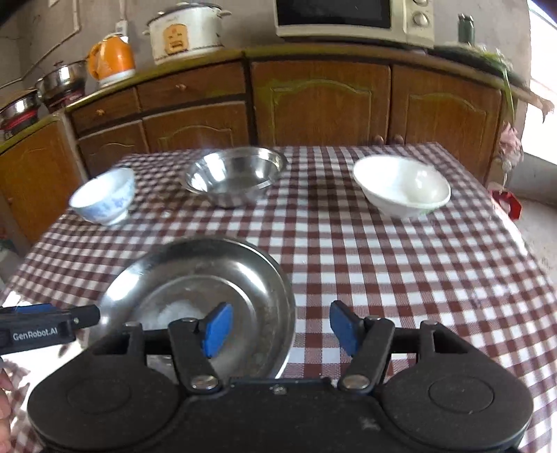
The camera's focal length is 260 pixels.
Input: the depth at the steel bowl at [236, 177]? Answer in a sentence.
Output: From the look of it, the steel bowl at [236, 177] is 0.444 metres from the camera.
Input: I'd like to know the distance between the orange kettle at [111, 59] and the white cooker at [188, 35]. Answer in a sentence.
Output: The distance from the orange kettle at [111, 59] to the white cooker at [188, 35] is 0.356 metres.
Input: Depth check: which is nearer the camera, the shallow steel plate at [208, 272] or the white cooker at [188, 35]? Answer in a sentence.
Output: Between the white cooker at [188, 35] and the shallow steel plate at [208, 272], the nearer to the camera turns out to be the shallow steel plate.
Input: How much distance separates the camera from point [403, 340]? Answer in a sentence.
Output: Point [403, 340] appears at a camera distance of 0.081 metres.
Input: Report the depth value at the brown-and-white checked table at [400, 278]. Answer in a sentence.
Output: The scene depth at the brown-and-white checked table at [400, 278] is 0.261 metres.
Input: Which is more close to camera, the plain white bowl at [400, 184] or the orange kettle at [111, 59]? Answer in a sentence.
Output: Between the plain white bowl at [400, 184] and the orange kettle at [111, 59], the one closer to the camera is the plain white bowl.
